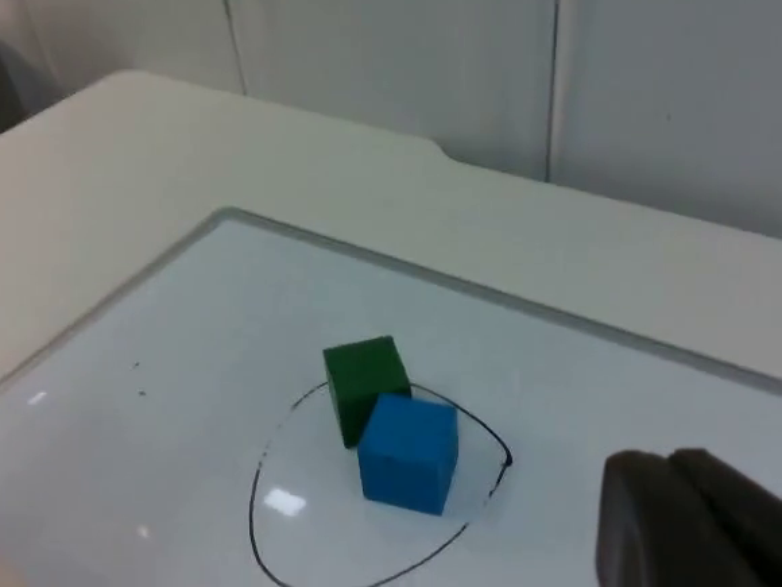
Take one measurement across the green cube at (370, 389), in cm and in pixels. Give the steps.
True size ≈ 5.1 cm
Endpoints: (331, 400), (408, 379)
Size in the image = sqrt((408 - 331)^2 + (400 - 379)^2) = 80 px
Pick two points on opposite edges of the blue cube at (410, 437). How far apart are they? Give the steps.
True size ≈ 6.6 cm
Endpoints: (395, 505), (420, 400)
Size in the image = sqrt((420 - 395)^2 + (505 - 400)^2) = 108 px
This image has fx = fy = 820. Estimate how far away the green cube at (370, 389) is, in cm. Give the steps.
Distance = focal length * true size / size in the image = 820 * 5.1 / 80 = 52.3 cm
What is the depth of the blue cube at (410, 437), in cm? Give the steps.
Distance = focal length * true size / size in the image = 820 * 6.6 / 108 = 50.1 cm
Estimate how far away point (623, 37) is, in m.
0.70
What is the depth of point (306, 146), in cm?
87.6
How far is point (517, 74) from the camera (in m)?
0.77
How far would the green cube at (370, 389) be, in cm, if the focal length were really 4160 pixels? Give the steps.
Distance = focal length * true size / size in the image = 4160 * 5.1 / 80 = 265.2 cm
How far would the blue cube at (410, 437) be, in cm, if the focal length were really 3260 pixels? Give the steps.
Distance = focal length * true size / size in the image = 3260 * 6.6 / 108 = 199.2 cm
